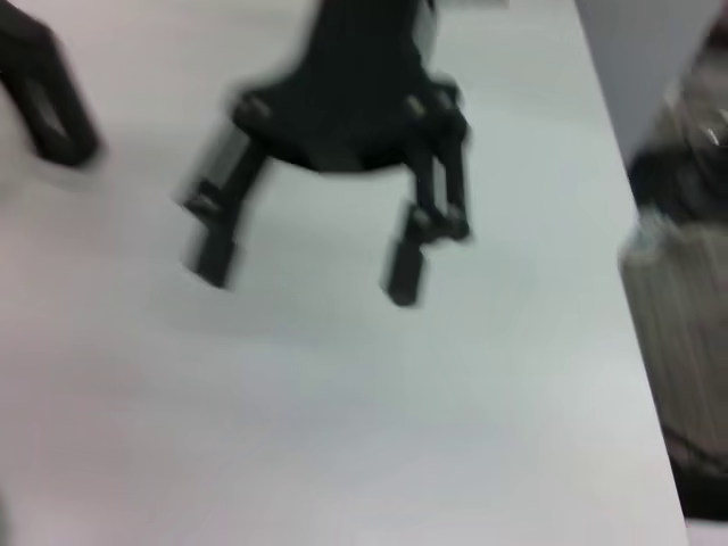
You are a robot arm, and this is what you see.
[request] Checking: how far is the surface at <633, 31> from my camera right now? Roughly is fine.
[reply] 0.78m
[request] Checking: how far is the surface at <115, 99> from my camera right now? Roughly is fine.
[reply] 0.48m
[request] Checking: how far is the surface at <489, 337> from my camera right now? Roughly is fine.
[reply] 0.39m
[request] Checking: how far is the surface at <603, 296> from my camera right now? Roughly is fine.
[reply] 0.42m
